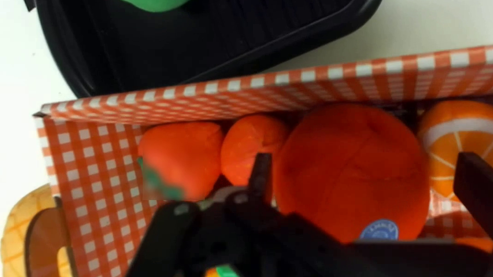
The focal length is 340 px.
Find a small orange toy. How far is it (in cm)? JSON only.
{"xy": [249, 147], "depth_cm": 19.1}
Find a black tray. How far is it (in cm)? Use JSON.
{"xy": [221, 40], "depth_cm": 24.6}
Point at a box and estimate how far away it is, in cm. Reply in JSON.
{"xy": [323, 78], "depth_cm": 11.8}
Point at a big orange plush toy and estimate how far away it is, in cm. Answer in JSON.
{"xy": [356, 175], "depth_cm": 15.5}
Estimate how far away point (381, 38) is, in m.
0.212
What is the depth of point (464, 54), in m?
0.105
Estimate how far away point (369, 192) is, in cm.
15.3
